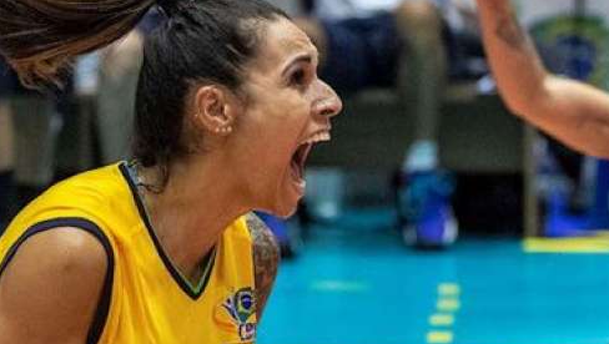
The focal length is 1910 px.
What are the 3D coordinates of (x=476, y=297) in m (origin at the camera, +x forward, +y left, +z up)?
(6.76, -0.61, -0.45)

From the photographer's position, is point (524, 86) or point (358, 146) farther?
point (358, 146)

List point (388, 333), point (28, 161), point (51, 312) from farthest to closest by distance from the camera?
1. point (28, 161)
2. point (388, 333)
3. point (51, 312)

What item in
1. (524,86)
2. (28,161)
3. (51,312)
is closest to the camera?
(51,312)

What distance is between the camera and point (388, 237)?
336 inches

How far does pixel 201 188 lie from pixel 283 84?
187 millimetres

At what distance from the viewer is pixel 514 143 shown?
8546mm

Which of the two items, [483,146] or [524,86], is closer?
[524,86]

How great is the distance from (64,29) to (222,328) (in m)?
0.48

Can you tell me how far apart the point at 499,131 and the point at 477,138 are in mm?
106

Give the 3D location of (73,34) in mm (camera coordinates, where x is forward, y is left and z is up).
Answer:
(2676, 322, 192)

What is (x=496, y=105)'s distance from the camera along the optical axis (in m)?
8.53

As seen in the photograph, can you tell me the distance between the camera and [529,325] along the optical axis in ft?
20.2

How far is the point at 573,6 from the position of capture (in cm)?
858

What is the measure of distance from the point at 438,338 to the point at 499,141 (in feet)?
9.02

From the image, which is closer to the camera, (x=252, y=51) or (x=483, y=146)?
(x=252, y=51)

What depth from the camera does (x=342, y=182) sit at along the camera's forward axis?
33.5 ft

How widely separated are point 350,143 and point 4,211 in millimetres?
1750

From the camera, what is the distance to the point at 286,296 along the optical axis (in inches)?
267

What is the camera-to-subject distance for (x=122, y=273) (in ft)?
8.46

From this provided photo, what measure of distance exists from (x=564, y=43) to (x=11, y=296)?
6.33m

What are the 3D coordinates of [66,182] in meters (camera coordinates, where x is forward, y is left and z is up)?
(2.64, 0.33, -0.01)

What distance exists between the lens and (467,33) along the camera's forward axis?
8.47 meters
